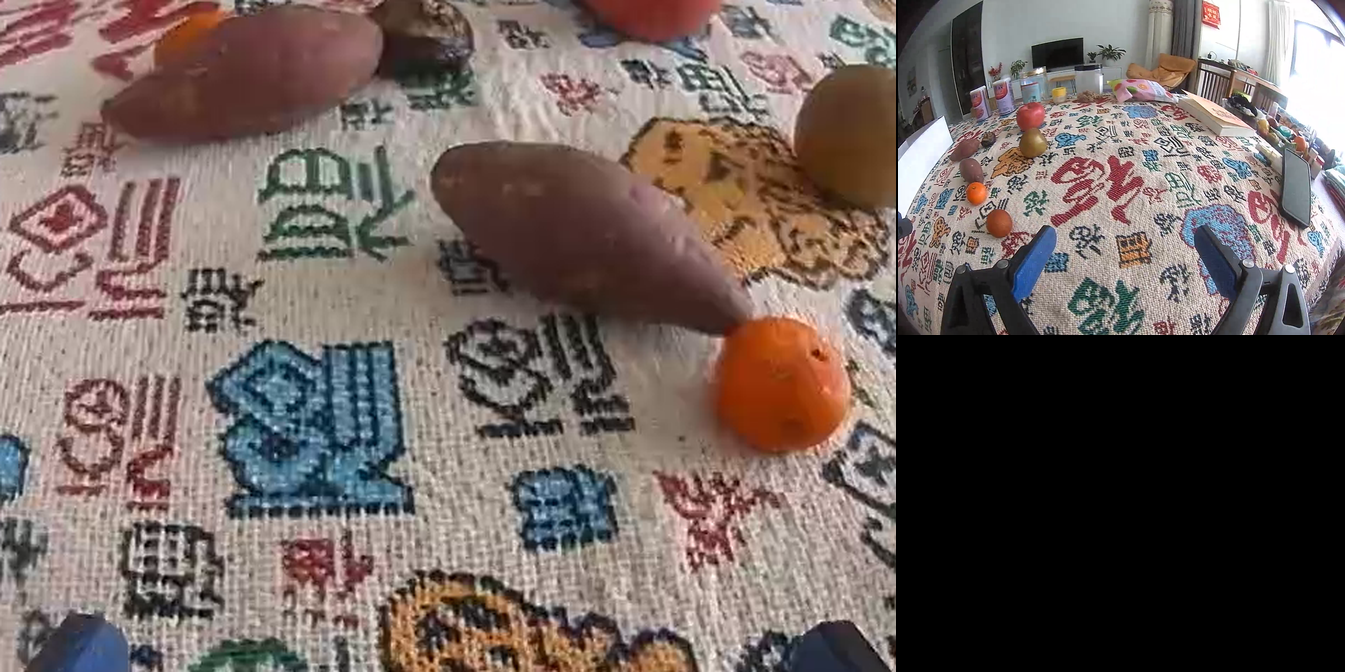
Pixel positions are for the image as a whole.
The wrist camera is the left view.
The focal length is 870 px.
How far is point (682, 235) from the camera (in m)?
0.206
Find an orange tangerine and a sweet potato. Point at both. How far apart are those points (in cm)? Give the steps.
Orange tangerine: at (780, 384), depth: about 18.6 cm
Sweet potato: at (587, 239), depth: about 20.5 cm
Offset in the image plane: about 5.4 cm
Depth offset = 20.5 - 18.6 = 1.9 cm
Straight-line distance = sqrt(offset in the image plane^2 + depth offset^2) = sqrt(5.4^2 + 1.9^2) = 5.7 cm
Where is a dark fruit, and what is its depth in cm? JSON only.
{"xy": [426, 33], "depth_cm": 28.2}
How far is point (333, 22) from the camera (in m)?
0.254
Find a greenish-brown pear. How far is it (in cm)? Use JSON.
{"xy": [861, 134], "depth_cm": 24.7}
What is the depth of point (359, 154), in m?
0.265
